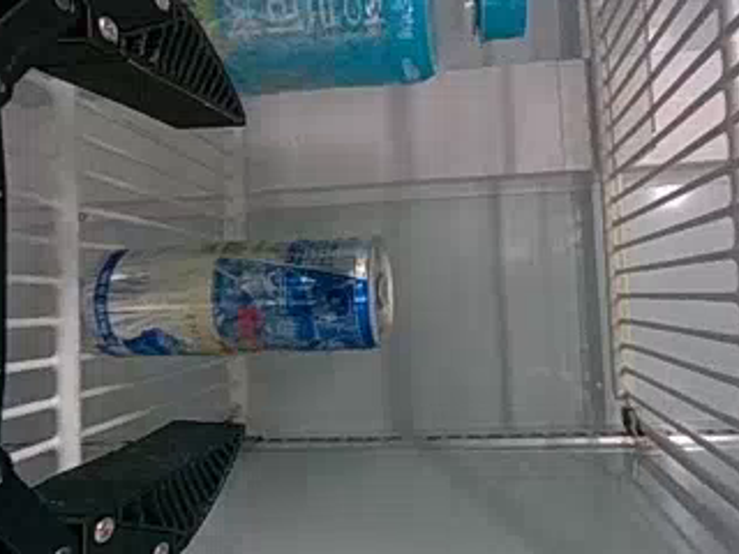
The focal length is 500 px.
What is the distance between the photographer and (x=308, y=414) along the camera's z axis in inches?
15.31

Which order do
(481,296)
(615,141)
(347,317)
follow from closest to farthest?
(347,317) < (615,141) < (481,296)

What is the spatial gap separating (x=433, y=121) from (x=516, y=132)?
0.206 ft

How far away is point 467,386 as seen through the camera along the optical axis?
373 mm

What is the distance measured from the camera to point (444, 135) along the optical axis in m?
0.372

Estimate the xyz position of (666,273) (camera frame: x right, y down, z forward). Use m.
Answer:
(0.216, -0.002, 0.342)

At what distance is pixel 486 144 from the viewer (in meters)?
0.365

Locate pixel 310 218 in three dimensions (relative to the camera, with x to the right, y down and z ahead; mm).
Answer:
(-45, -46, 397)

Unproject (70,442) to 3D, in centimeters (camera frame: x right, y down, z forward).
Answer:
(-12.4, 6.9, 22.4)

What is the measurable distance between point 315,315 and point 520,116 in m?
0.239

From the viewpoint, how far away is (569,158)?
0.352 m

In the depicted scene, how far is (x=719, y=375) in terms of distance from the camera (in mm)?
195

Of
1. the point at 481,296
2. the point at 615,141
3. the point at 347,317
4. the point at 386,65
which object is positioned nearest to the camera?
the point at 347,317

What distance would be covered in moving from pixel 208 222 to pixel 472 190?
7.68 inches

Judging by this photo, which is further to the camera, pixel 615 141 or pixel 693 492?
pixel 615 141

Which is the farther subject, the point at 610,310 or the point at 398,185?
the point at 398,185

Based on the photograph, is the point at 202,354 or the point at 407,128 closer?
the point at 202,354

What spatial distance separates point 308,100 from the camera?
1.299 ft

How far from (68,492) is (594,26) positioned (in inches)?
15.49

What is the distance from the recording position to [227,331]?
22.4cm

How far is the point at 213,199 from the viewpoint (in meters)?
0.383

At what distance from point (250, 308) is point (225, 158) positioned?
21.1 cm

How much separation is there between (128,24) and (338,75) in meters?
0.124
